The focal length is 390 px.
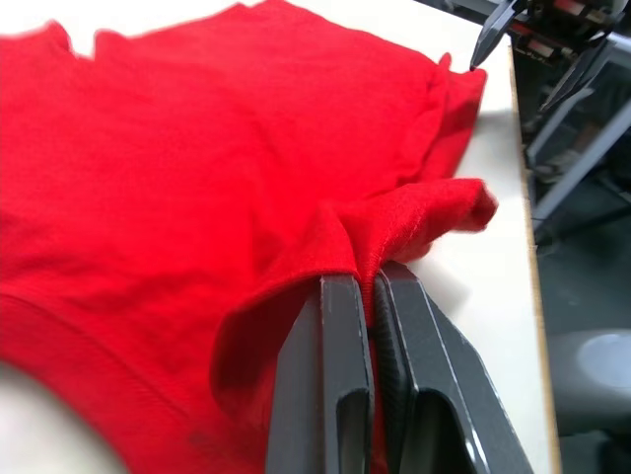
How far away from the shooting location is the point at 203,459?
0.115m

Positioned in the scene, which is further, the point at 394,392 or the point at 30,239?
the point at 30,239

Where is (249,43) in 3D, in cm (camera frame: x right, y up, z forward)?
(-5.6, 16.7, 33.6)

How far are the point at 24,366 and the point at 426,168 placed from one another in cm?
24.1

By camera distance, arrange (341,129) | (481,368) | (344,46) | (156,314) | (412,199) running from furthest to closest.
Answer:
(344,46) > (341,129) > (156,314) > (412,199) > (481,368)

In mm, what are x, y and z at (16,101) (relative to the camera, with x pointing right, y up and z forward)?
(-168, 77, 218)

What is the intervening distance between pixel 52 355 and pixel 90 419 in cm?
2.6

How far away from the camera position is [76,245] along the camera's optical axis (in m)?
0.155

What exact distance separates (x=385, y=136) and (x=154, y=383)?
0.727 ft

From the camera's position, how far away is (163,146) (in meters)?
0.221

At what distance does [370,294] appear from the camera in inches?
3.02

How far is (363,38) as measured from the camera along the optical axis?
1.294ft

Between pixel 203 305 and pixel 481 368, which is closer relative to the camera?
pixel 481 368

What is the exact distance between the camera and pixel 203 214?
0.191 metres

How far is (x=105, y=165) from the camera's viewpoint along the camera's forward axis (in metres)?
0.200

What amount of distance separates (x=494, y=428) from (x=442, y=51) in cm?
49.1

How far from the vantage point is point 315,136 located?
0.263 meters

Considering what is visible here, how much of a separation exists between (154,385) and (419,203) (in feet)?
0.334

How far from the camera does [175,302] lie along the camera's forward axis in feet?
0.501

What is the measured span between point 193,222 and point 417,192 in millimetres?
118

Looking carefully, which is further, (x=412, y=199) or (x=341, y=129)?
(x=341, y=129)

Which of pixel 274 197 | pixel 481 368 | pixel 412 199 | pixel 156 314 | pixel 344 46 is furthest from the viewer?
pixel 344 46

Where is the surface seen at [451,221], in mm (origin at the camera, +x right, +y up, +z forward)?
(37, 4, 106)
